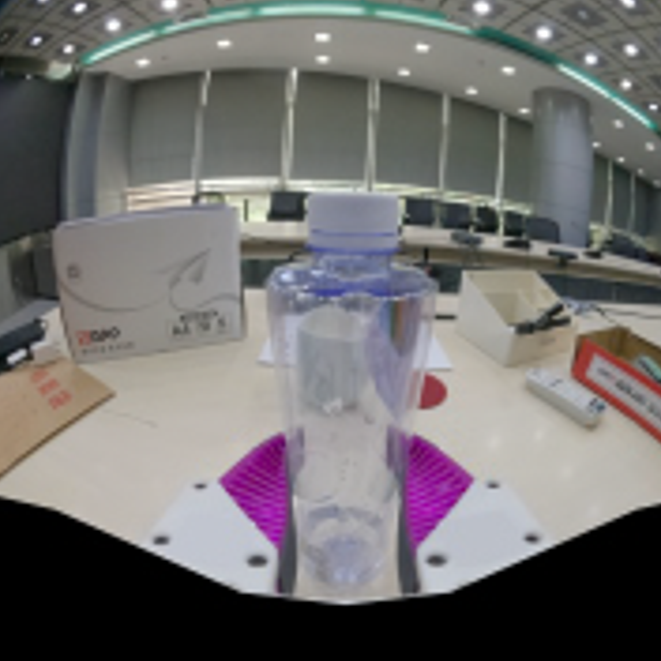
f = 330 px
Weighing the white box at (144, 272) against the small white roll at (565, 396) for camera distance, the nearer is the small white roll.
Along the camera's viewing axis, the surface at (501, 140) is 4.82 meters out.
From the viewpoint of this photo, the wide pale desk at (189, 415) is 0.36 meters away.
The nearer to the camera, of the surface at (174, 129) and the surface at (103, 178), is the surface at (103, 178).
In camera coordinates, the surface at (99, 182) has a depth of 3.36 meters.
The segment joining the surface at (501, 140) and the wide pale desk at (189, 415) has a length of 6.68 meters.
